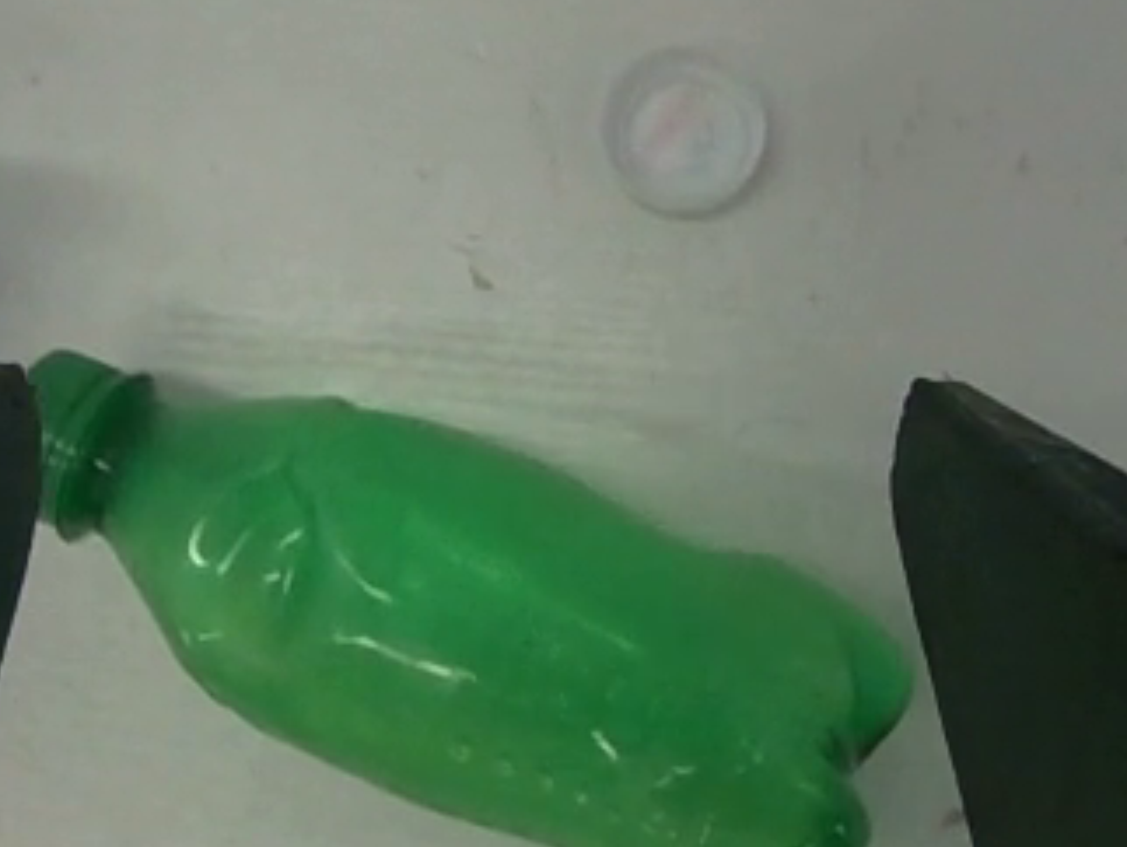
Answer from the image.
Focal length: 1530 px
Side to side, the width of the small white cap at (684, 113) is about 3.1cm.
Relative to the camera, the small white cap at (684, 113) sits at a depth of 30.1cm.
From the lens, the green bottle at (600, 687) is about 23.6cm away.
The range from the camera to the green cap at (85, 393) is 26.8cm.
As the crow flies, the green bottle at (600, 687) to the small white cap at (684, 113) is 11.6cm.
